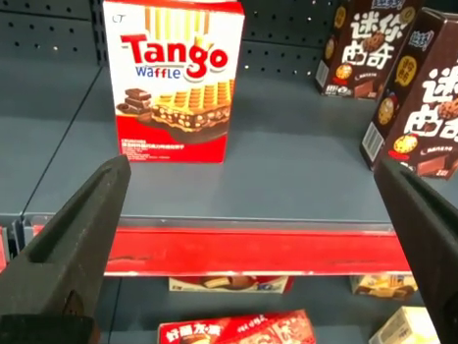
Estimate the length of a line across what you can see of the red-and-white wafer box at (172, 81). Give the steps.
Physical size ~ 9.6 cm
Edge pixels: (111, 81), (234, 81)
Size in pixels = 234 - 111 = 123 px
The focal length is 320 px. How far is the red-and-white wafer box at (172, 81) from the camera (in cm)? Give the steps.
Distance from the camera = focal length * physical size / size in pixels = 320 * 9.6 / 123 = 25.0 cm
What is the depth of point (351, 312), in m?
0.678
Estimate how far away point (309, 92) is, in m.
0.477
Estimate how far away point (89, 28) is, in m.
0.428
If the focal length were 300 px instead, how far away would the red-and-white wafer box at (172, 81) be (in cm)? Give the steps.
Distance from the camera = focal length * physical size / size in pixels = 300 * 9.6 / 123 = 23.4 cm
